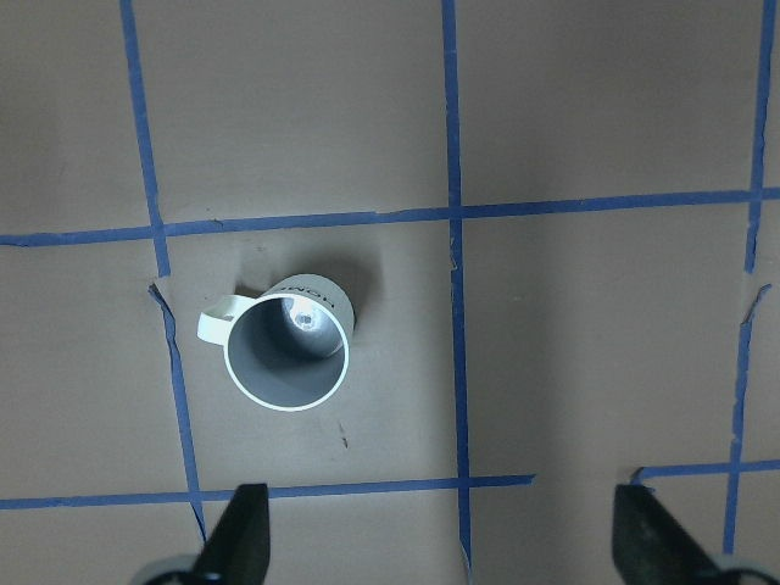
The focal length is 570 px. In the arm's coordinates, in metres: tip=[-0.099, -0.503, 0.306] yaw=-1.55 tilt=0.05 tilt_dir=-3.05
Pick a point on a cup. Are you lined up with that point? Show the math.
Cup: pixel (290, 354)
Spot straight below the gripper: (409, 303)
Gap right in the image ≈ -0.100 m
Gap up in the image ≈ -0.039 m
Image right, in the arm's axes = (cos(yaw), sin(yaw)) = (cos(-1.55), sin(-1.55)) = (0.021, -1.000)
Image up, in the arm's axes = (-sin(yaw), cos(yaw)) = (1.000, 0.021)
Move = gap right × image right + gap up × image up = -0.100 × (0.021, -1.000) + (-0.039) × (1.000, 0.021) = (-0.041, 0.099) m
Target = tip + move = (-0.099, -0.503) + (-0.041, 0.099) = (-0.140, -0.404) m
Distance to move = √((-0.041)² + 0.099²) = 0.107 m
Lined up (within 0.02 m)? 0.107 ≥ 0.02, so no
